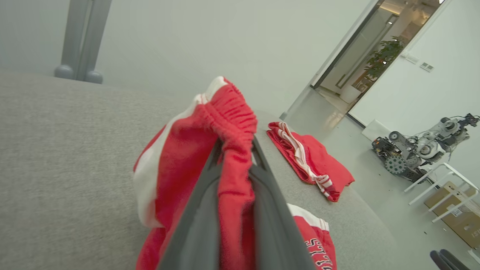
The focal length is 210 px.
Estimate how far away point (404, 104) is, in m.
3.147
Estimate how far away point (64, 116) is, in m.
0.229
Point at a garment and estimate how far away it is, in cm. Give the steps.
Location: (320, 170)
Opposite edges: (272, 122), (341, 192)
Span in the image = √((341 − 272)² + (192 − 122)²) = 98 px
Physical span ≈ 19.7 cm
Depth = focal length × physical span ÷ span in the image = 210 × 19.7 ÷ 98 = 42.2 cm
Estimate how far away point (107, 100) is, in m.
0.292
